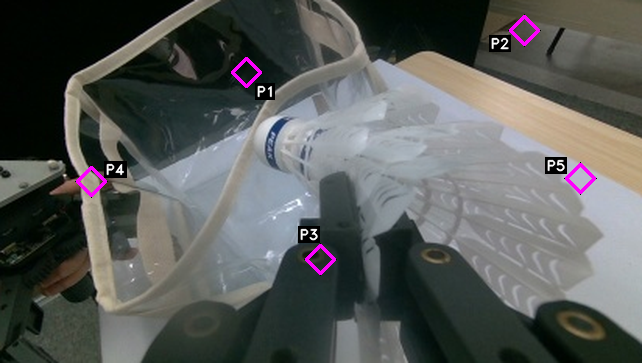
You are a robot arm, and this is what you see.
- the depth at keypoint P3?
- Approx. 7.0 cm.
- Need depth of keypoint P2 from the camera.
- Approx. 186.0 cm.
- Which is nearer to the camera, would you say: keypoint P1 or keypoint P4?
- Keypoint P4.
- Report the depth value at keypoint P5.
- Approx. 34.0 cm.
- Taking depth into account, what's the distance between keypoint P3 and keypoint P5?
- Approx. 37.8 cm.
